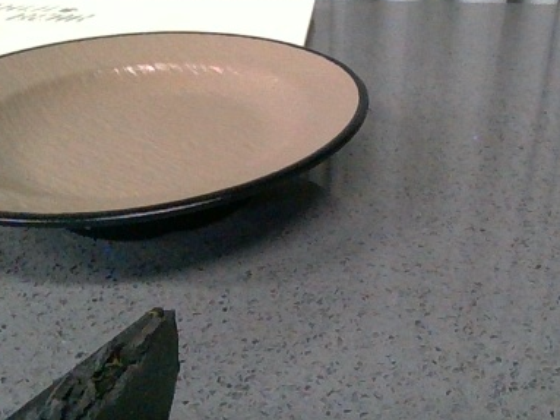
[request] Tell me whether the jaws would still fall short of the plate seen at (146, 126) once pushed 100 mm along their axis.
[reply] yes
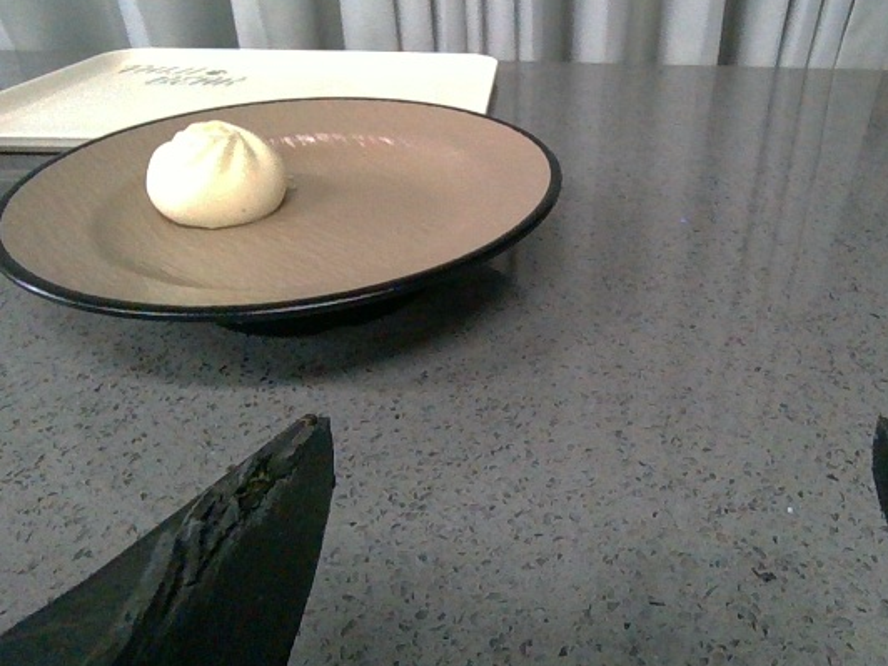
[request] Tell me whether the jaws would still fall short of the plate seen at (409, 191) once pushed 100 mm along their axis.
[reply] yes
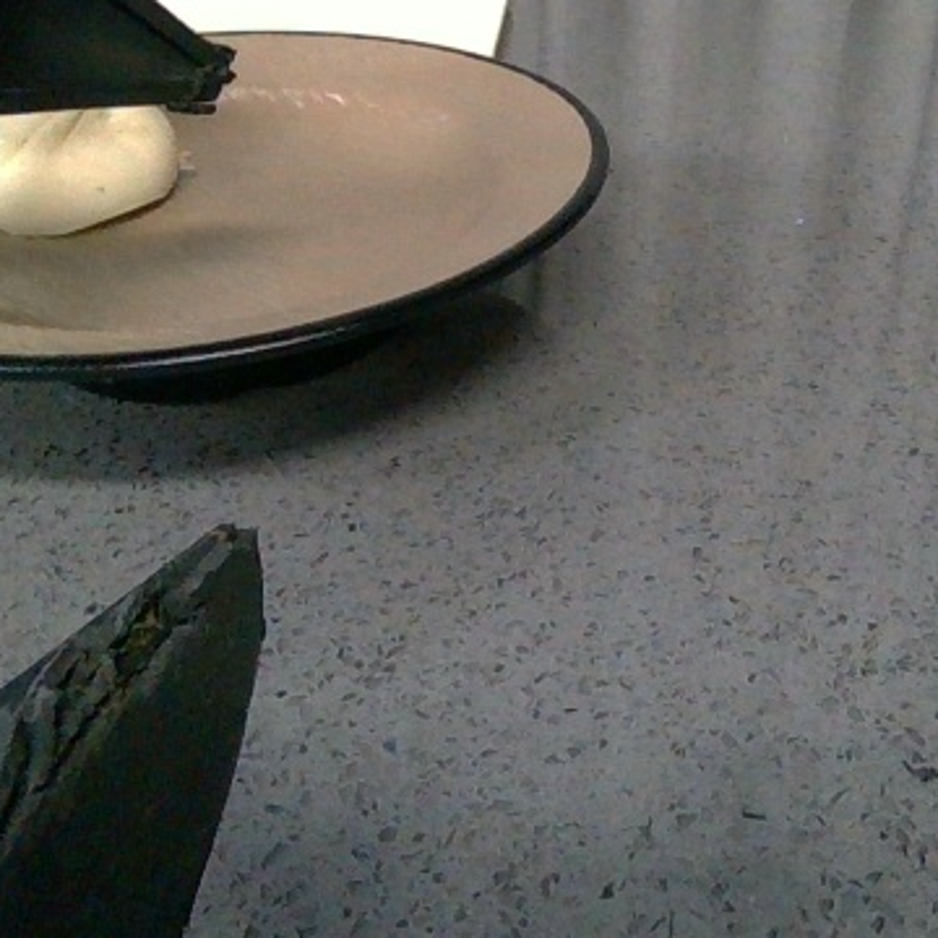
[request] Tell me whether the jaws would still fall short of the plate seen at (371, 181) once pushed 500 mm along their axis.
[reply] no
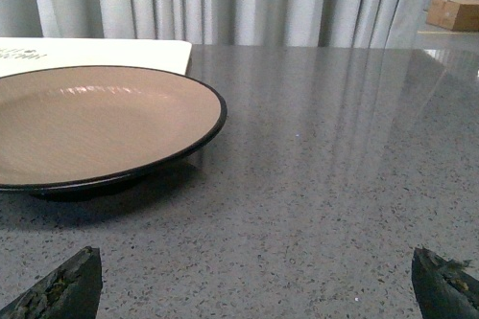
[request] Tell me whether the jaws would still fall short of the plate seen at (73, 127) once pushed 500 mm along their axis.
[reply] no
